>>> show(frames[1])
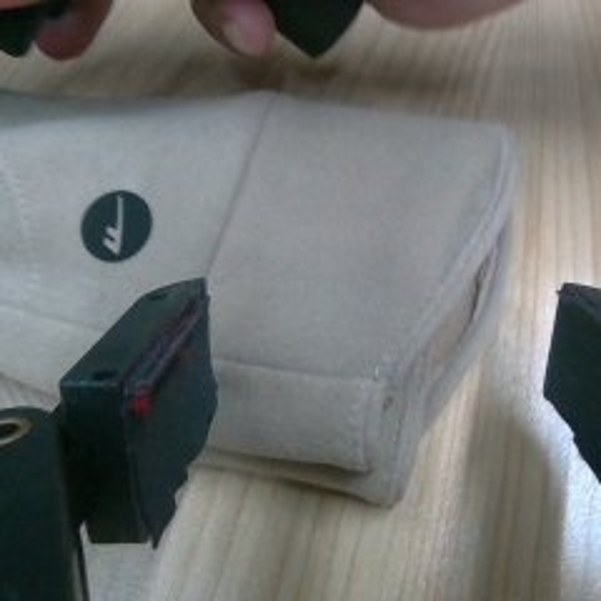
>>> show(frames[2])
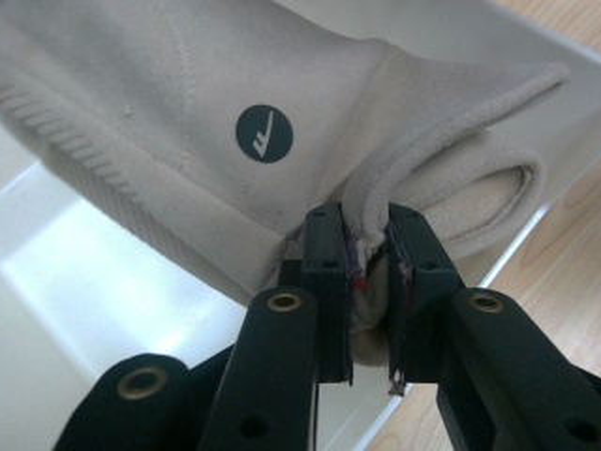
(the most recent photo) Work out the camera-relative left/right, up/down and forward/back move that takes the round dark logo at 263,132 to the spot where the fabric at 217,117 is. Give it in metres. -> left by 0.014; up by 0.004; back by 0.004
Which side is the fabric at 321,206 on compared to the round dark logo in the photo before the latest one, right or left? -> right
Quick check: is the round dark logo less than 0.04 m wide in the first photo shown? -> Yep.
